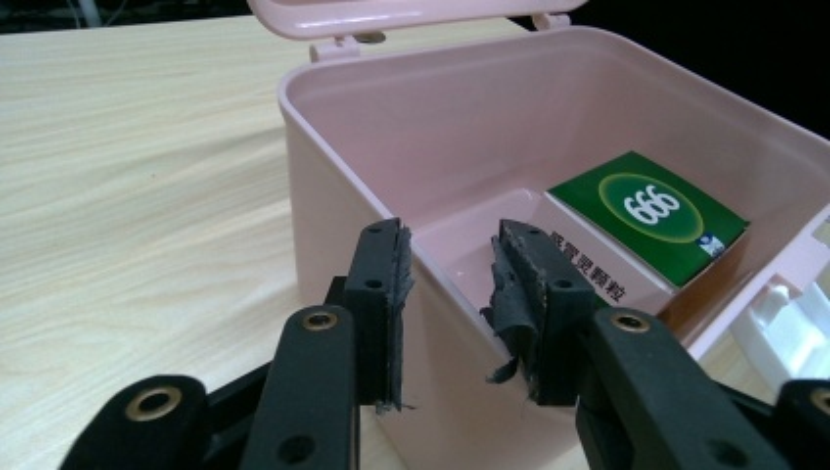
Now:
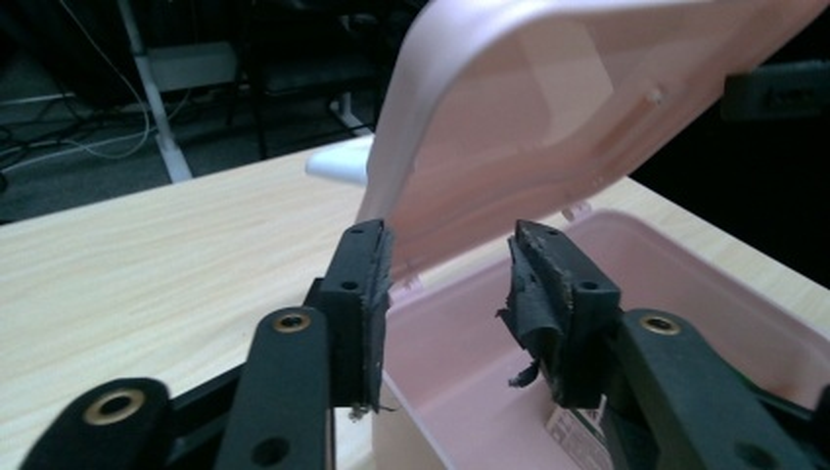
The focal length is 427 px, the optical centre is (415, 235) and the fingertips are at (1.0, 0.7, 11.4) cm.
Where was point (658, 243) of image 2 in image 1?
[641, 62]
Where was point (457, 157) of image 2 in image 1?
out of view
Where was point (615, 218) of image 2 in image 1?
[593, 38]
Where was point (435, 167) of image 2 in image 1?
out of view
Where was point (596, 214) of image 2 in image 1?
[572, 30]
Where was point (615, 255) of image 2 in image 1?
[591, 88]
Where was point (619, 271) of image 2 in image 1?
[594, 105]
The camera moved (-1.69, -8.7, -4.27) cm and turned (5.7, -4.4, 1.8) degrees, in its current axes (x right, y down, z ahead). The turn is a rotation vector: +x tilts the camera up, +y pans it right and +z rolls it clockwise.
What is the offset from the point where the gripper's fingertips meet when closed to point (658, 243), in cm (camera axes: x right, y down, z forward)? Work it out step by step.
Match in image 1: (641, 62)
Lens distortion: small
Corrected for the turn = (641, 62) rotated by (-5.7, 4.4, -1.8) degrees = (671, 96)
Parallax in y = 96 - 243 = -147 px
Pixels from centre = 96 - 235 = -139 px
Depth = (focal length · move down - pixels from centre · move ahead) / parallax = (427 · (-8.7) - (-139) · (-4.27)) / (-147) = (-3714.9 - 593.53) / (-147) = -4308.43 / (-147) = 29.3 cm
Right of the camera ≈ 16.9 cm
Down from the camera ≈ 0.6 cm
From the fingertips = (right, down, depth) - fingertips = (16.9, 0.6, 29.3) - (1.0, 0.7, 11.4) = (15.9, -0.1, 17.9) cm
Is that point where the fingertips would close? no
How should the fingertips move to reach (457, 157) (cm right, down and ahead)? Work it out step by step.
Match in image 1: out of view, so can't triangulate
Depth by eye ≈ 19.9 cm
Right of the camera = (x - centre x) · depth / focal length = (457 - 415) · 19.9 / 427 = 2.0 cm
Down from the camera = (y - centre y) · depth / focal length = (157 - 235) · 19.9 / 427 = -3.6 cm
From the fingertips = (right, down, depth) - fingertips = (2.0, -3.6, 19.9) - (1.0, 0.7, 11.4) = (1.0, -4.3, 8.5) cm
Is that point where the fingertips would close? no
